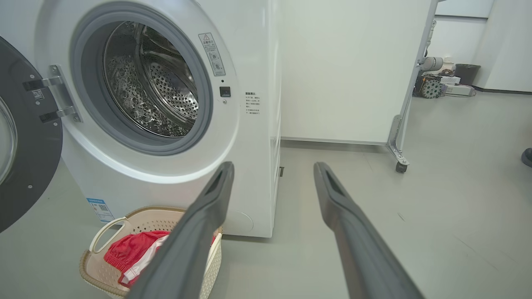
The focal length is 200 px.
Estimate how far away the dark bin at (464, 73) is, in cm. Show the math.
Physical size ≈ 28.3 cm
Endpoints: (454, 72), (476, 75)
Size in the image = √((476 - 454)² + (75 - 72)²) = 22 px
Depth = focal length · physical size / size in the image = 200 · 28.3 / 22 = 257.3 cm
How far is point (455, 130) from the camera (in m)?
1.365
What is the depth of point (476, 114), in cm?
166.7
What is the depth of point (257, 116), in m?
0.423
